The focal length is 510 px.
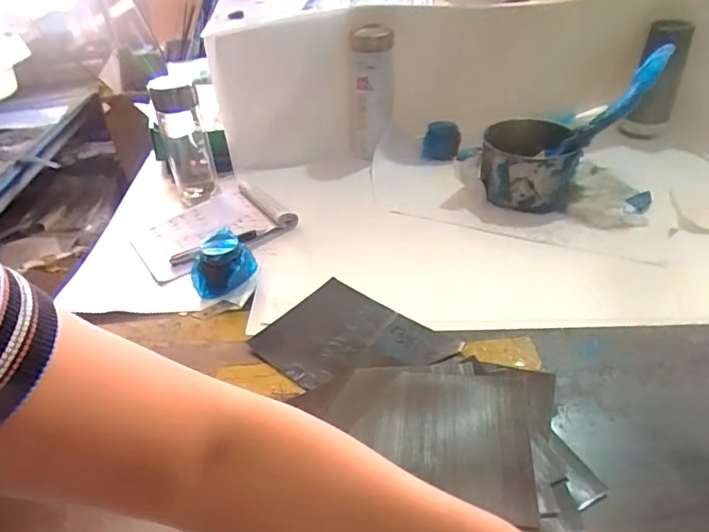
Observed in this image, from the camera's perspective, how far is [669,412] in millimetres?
476

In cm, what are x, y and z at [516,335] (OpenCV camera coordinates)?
(17.9, 7.7, 57.0)

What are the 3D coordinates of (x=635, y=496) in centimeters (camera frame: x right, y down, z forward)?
(23.4, 19.1, 42.6)

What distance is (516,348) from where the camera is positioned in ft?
1.79

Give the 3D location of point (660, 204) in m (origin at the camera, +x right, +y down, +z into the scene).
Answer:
(0.437, -0.088, 0.732)

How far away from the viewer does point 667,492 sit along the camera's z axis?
424 mm

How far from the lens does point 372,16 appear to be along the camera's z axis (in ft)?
2.56

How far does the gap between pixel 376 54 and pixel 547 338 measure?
0.56m

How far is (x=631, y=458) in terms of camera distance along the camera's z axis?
0.45m

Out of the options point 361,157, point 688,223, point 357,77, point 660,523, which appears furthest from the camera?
point 361,157

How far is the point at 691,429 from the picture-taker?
0.46 meters

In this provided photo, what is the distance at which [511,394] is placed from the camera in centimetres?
49.5

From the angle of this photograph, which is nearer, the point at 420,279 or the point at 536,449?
the point at 536,449

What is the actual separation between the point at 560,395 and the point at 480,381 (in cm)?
7.6

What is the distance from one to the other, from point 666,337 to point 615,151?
1.454ft

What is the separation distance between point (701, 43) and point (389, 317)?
0.67m

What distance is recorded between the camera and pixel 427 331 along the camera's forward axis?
0.58m

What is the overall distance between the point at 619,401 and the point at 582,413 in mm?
41

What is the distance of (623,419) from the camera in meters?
0.47

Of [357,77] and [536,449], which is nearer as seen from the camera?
[536,449]

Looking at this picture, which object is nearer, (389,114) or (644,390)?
(644,390)

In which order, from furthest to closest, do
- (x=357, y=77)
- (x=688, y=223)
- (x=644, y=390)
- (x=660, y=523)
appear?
(x=357, y=77) → (x=688, y=223) → (x=644, y=390) → (x=660, y=523)

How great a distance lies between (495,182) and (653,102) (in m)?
0.36
